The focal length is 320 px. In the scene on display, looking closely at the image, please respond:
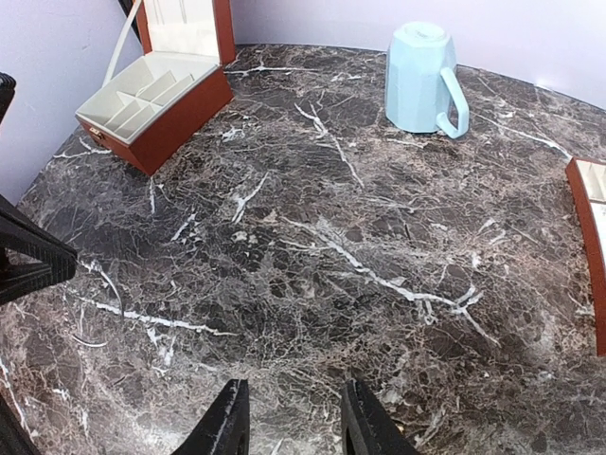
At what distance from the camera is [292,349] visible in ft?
0.82

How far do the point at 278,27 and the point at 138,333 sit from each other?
54.4cm

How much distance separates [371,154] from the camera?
341 mm

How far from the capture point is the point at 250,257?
0.30m

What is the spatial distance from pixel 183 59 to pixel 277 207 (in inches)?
12.33

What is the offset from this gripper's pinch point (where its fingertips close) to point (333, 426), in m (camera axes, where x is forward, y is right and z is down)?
(0.118, 0.029, 0.096)

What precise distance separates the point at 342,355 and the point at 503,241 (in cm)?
18.0

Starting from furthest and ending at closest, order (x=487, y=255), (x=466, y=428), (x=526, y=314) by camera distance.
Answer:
(x=487, y=255), (x=526, y=314), (x=466, y=428)

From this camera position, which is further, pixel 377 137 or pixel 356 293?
pixel 377 137

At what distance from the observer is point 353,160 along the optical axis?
34.2cm

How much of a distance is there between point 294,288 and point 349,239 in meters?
0.07

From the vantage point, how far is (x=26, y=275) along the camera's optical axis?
5.97 inches

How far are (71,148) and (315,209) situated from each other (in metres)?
0.50

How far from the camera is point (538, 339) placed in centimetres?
20.6

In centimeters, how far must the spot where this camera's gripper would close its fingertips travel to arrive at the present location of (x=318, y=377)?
15.5

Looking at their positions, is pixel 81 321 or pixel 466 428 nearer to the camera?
pixel 466 428

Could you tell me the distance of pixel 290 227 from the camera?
0.31 metres

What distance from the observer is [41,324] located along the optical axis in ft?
1.01

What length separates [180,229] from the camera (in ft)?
1.11

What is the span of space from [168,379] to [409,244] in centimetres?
24.8

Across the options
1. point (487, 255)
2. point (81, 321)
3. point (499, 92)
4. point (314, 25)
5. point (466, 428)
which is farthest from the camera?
point (314, 25)

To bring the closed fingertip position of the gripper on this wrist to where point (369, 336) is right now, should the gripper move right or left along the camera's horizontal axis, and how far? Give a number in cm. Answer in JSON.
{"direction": "right", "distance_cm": 6.0}

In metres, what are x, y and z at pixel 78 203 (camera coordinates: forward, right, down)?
(0.408, -0.321, -0.037)

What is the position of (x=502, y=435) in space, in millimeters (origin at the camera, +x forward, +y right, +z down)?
(176, 158, 157)

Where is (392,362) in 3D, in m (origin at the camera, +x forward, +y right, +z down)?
(0.229, 0.076, 0.104)

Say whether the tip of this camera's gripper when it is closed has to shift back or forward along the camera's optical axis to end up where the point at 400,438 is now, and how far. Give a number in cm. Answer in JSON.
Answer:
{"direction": "back", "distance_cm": 3.3}

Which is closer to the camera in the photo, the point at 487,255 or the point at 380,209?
the point at 487,255
